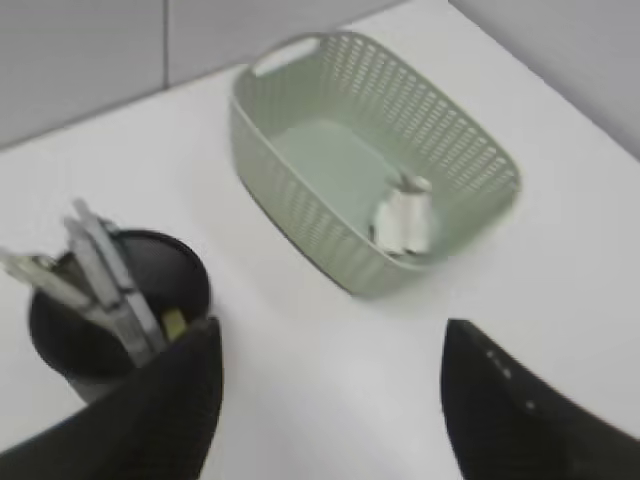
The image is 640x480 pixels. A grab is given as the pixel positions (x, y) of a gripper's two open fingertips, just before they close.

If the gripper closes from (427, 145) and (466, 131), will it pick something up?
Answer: Yes

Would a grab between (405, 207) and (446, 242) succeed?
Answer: No

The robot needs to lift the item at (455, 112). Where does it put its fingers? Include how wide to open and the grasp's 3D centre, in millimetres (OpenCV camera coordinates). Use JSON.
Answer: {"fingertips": [[386, 191], [468, 259]], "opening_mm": 90, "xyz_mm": [91, 1, 421]}

